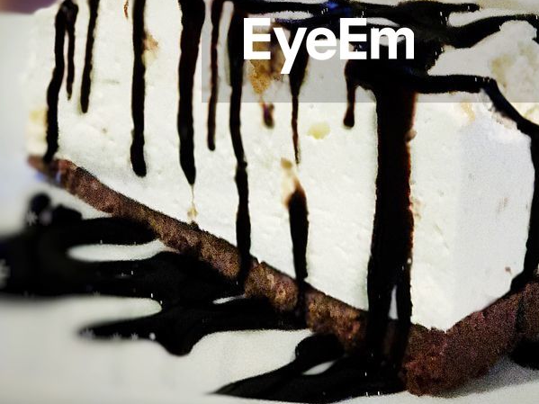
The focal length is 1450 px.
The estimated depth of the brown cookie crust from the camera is 267 mm.
